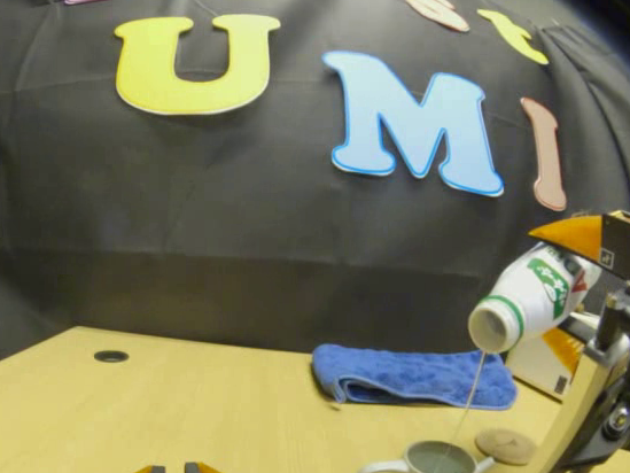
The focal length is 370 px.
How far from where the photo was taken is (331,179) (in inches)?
28.77

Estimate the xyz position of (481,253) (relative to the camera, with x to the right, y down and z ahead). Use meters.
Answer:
(0.380, 0.018, 0.772)

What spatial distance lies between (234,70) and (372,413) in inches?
29.42

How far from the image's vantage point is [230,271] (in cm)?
69.8

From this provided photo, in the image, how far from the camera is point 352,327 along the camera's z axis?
73.7cm

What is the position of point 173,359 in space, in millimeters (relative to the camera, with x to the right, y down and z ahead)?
(-236, 239, 569)

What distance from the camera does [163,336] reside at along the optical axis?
2.269ft

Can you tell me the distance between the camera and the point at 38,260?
2.027 ft

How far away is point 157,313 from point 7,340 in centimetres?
38.1

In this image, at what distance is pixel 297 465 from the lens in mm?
299

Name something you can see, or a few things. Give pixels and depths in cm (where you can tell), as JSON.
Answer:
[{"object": "bottle", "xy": [523, 296]}, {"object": "round coaster", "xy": [505, 447]}, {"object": "folded blue cloth", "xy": [414, 377], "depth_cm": 54.1}]

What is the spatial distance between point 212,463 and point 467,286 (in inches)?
26.19

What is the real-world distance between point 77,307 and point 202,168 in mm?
428

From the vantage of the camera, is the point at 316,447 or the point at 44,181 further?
the point at 44,181

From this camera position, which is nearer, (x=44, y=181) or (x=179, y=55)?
(x=44, y=181)

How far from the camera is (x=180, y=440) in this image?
30.3 cm

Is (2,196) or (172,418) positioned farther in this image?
(2,196)

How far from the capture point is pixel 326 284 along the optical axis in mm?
725
